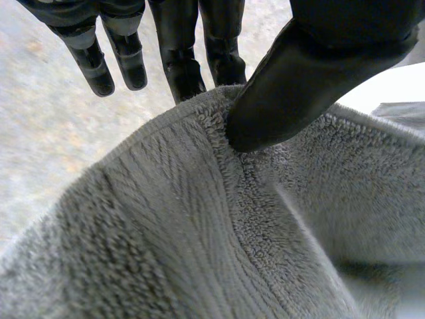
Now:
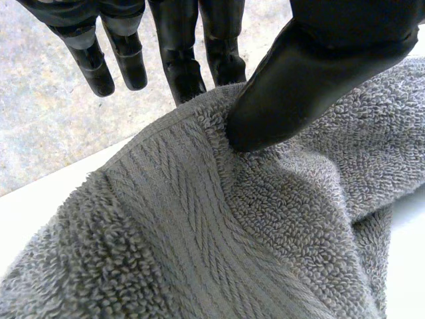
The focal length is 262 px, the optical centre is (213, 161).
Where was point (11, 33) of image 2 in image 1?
[43, 107]
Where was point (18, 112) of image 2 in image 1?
[47, 176]
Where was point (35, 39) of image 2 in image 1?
[63, 110]
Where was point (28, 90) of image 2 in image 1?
[56, 155]
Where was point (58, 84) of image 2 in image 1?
[82, 147]
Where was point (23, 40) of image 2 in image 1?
[53, 112]
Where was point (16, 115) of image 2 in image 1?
[45, 179]
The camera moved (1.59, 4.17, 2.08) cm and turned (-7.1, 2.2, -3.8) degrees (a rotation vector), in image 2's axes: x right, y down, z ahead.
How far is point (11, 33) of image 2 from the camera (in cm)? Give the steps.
Match in image 1: (43, 107)
Lens distortion: small
Corrected for the turn = (43, 107) rotated by (7.1, -2.2, 3.8) degrees = (27, 58)
Parallax in y = 58 - 33 = 25 px
Pixels from centre = 58 - 161 = -103 px
Depth = (focal length * move down - pixels from centre * move ahead) / parallax = (262 * 4.17 - (-103) * 2.08) / 25 = (1092.54 - (-214.24)) / 25 = 1306.78 / 25 = 52.3 cm
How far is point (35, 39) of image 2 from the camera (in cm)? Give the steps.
Match in image 1: (63, 110)
Lens distortion: small
Corrected for the turn = (63, 110) rotated by (7.1, -2.2, 3.8) degrees = (49, 63)
Parallax in y = 63 - 39 = 24 px
Pixels from centre = 63 - 161 = -98 px
Depth = (focal length * move down - pixels from centre * move ahead) / parallax = (262 * 4.17 - (-98) * 2.08) / 24 = (1092.54 - (-203.84)) / 24 = 1296.38 / 24 = 54.0 cm
